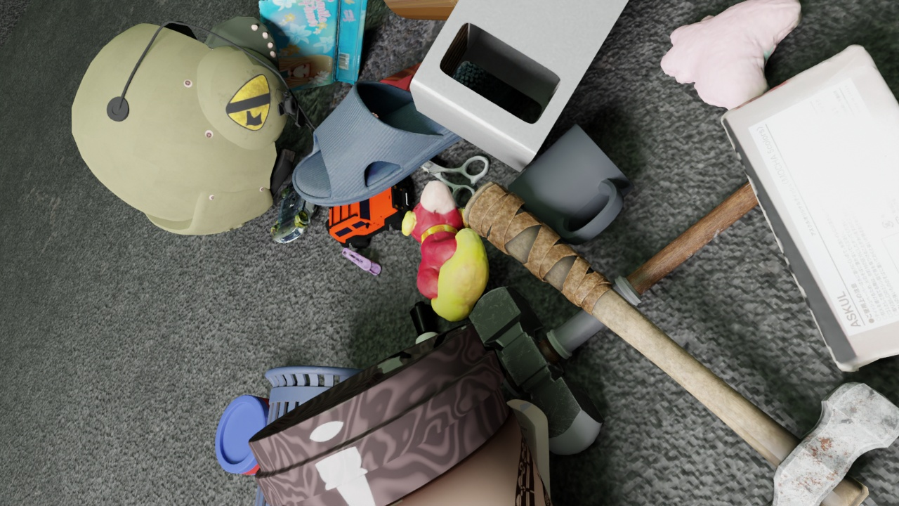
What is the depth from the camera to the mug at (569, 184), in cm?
52.7
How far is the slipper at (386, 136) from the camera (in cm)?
65.9
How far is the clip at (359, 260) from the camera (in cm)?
70.3
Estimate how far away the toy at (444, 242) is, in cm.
60.6
